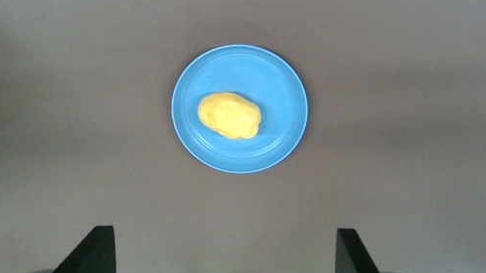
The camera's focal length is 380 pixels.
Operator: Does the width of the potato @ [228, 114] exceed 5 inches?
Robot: No.
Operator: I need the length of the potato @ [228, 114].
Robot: 3.5 inches.
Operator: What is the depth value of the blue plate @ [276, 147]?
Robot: 22.4 inches.
